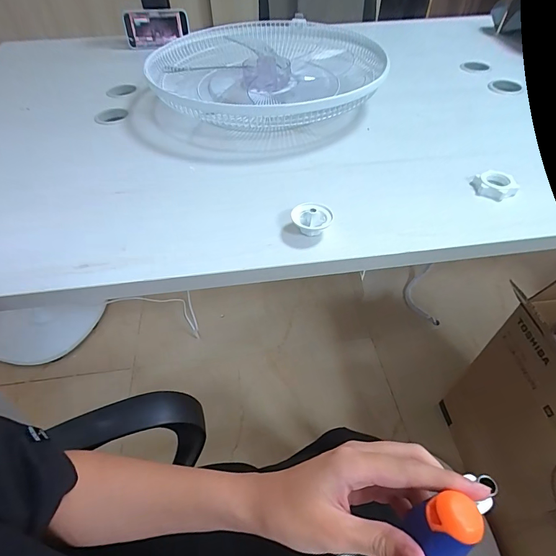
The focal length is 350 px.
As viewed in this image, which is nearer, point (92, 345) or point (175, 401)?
point (175, 401)

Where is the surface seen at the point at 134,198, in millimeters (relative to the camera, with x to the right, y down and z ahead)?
(-203, -112, 498)

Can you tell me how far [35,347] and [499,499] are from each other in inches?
55.33

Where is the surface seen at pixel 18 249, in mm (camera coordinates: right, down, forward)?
(-311, -34, 420)

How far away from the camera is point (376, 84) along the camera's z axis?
0.580 meters

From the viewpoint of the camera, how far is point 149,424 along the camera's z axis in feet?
1.558

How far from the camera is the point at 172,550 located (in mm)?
367

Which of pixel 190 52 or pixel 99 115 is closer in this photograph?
pixel 99 115

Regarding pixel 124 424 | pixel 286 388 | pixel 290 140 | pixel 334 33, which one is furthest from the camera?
pixel 286 388

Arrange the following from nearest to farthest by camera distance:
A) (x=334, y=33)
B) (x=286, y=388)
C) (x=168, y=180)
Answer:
(x=168, y=180) < (x=334, y=33) < (x=286, y=388)

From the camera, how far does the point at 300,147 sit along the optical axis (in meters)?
0.576

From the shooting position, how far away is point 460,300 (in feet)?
3.919

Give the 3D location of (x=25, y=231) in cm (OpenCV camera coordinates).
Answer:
(-31.9, -5.8, 44.4)

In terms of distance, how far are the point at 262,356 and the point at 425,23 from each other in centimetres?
112.4

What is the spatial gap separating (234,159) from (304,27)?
1.416 feet

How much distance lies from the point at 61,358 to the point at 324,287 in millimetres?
933

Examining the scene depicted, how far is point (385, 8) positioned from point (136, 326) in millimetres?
1796

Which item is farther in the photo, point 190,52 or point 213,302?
point 213,302

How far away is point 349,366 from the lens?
3.676 ft

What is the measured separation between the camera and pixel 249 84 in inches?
25.18

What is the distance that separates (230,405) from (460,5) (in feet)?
6.146

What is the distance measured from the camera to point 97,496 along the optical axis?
0.307m

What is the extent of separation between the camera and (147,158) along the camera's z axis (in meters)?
0.582
